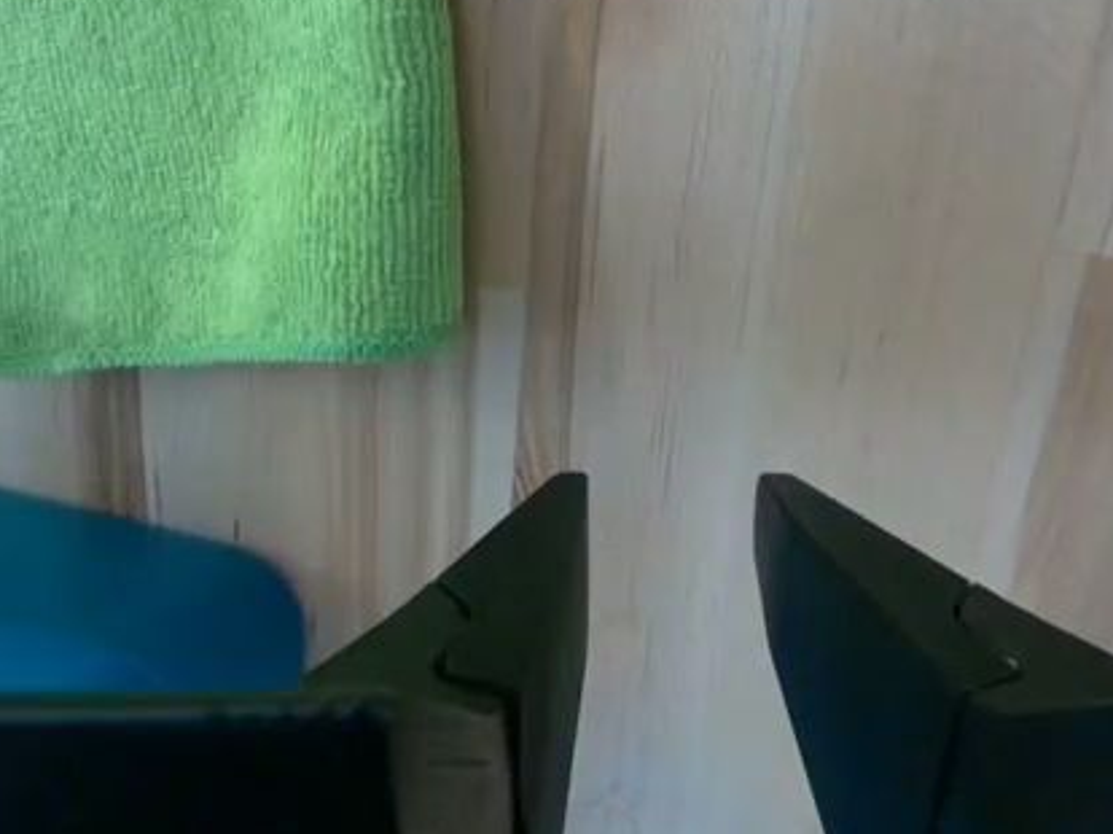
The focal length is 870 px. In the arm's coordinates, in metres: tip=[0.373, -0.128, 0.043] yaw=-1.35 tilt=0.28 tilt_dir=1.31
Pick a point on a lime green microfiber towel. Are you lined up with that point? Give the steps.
Lime green microfiber towel: pixel (111, 63)
Where the gripper would land: (735, 402)
Offset right in the image ≈ -0.124 m
Offset up in the image ≈ 0.065 m
Image right, in the arm's axes = (cos(yaw), sin(yaw)) = (cos(-1.35), sin(-1.35)) = (0.219, -0.976)
Image up, in the arm's axes = (-sin(yaw), cos(yaw)) = (0.976, 0.219)
Move = offset right × image right + offset up × image up = -0.124 × (0.219, -0.976) + 0.065 × (0.976, 0.219) = (0.036, 0.135) m
Goal = tip + move = (0.373, -0.128) + (0.036, 0.135) = (0.409, 0.007) m
Length of the move = √(0.036² + 0.135²) = 0.140 m
Lined up (within 0.02 m)? 0.140 ≥ 0.02, so no
